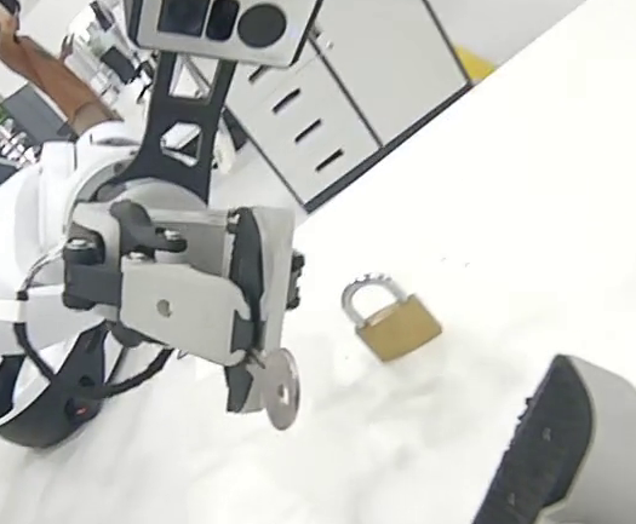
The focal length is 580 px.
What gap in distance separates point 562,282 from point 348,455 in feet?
0.488

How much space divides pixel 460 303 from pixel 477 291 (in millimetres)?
12

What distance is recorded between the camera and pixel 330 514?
1.025 ft

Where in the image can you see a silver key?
(281, 383)

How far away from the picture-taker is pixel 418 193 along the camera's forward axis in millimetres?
512

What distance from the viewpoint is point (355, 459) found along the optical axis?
13.04 inches

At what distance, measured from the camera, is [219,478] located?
396mm

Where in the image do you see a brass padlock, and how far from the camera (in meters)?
(393, 322), 0.365 meters

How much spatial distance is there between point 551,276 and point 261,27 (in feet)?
0.714

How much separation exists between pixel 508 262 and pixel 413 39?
1.825 m

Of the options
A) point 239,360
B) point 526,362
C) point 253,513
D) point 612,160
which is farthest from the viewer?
point 612,160

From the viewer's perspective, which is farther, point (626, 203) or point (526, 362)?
point (626, 203)

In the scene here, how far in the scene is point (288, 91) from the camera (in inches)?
79.43

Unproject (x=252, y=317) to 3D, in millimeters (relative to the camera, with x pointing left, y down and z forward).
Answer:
(16, 15, 155)

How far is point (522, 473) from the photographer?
0.092 m

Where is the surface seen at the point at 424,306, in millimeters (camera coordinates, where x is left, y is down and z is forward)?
(-66, 28, 372)

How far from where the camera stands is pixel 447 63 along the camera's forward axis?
2.122 metres

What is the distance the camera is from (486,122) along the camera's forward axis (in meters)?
0.524
